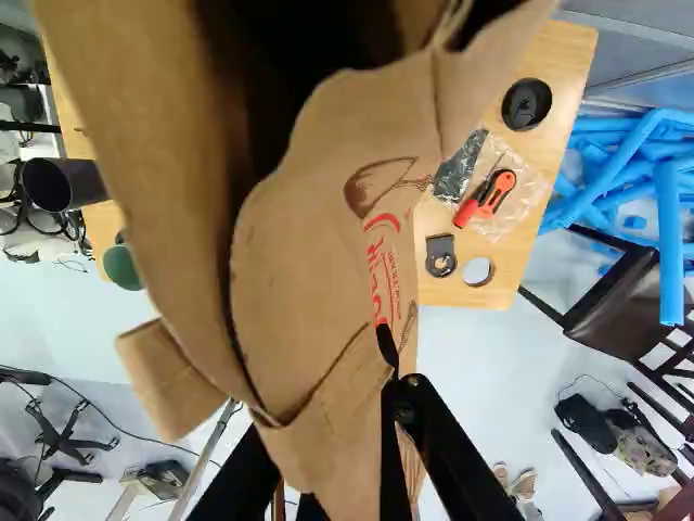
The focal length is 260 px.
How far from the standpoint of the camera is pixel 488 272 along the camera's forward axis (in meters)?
0.614

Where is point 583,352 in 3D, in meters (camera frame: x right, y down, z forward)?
(1.329, 0.479, 1.498)

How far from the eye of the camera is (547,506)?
81.30 inches

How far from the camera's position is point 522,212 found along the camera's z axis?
0.562 metres

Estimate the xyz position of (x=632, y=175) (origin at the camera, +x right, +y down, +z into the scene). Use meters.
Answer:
(1.076, -0.372, 0.982)

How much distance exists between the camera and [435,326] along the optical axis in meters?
1.440

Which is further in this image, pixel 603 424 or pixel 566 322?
pixel 603 424

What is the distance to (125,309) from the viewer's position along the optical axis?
4.533 ft

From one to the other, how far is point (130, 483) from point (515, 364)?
286.6cm

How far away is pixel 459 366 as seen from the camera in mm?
1537

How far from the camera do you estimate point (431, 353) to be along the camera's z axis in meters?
1.504

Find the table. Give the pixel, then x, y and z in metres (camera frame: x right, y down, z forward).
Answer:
[566, 67], at (0.385, -0.373, 0.463)

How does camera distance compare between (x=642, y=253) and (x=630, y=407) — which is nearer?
(x=642, y=253)

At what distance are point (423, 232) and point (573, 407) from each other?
71.11 inches

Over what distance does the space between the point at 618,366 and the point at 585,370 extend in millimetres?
210

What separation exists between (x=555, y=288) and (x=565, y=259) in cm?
15.8

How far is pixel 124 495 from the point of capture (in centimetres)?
183.7

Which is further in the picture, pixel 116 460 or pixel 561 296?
pixel 116 460
